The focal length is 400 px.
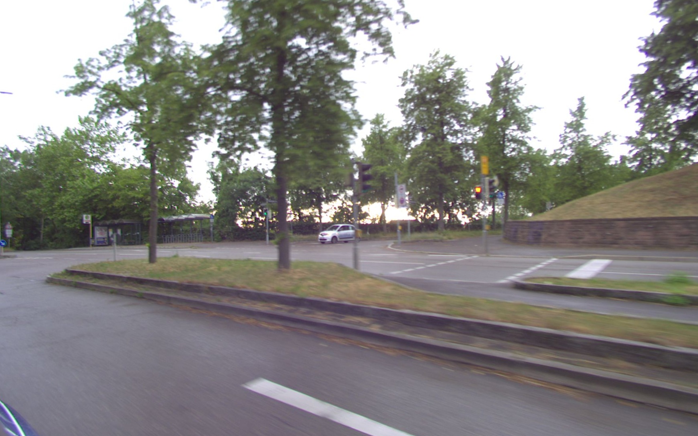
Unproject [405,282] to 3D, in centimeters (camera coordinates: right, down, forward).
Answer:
(153, 170, 1096)

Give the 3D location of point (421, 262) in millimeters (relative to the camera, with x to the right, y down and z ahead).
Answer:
(2881, 1733, 16037)

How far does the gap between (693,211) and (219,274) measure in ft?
59.0

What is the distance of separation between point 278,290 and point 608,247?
48.7 ft

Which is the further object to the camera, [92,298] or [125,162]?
[125,162]

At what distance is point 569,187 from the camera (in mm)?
36531

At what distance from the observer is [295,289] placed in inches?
314

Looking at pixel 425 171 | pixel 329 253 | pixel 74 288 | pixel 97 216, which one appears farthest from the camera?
pixel 97 216

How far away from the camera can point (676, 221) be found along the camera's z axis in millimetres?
15556

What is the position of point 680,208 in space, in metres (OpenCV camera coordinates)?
(13.49, -0.38, 16.88)

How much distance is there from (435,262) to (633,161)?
37.4 metres

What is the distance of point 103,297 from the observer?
957 centimetres

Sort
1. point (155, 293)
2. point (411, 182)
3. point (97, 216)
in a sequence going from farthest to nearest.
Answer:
1. point (97, 216)
2. point (411, 182)
3. point (155, 293)

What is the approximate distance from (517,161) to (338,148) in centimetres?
2719

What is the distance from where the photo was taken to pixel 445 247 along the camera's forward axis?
23.6 m

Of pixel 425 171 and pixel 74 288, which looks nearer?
pixel 74 288

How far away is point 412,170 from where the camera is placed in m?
30.8

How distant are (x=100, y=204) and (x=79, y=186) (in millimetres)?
3309

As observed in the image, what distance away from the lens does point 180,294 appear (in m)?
8.37

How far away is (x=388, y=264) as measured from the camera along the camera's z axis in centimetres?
1566

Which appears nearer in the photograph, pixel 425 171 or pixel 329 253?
pixel 329 253

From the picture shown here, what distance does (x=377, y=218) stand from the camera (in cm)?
5471

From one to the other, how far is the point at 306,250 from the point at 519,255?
602 inches
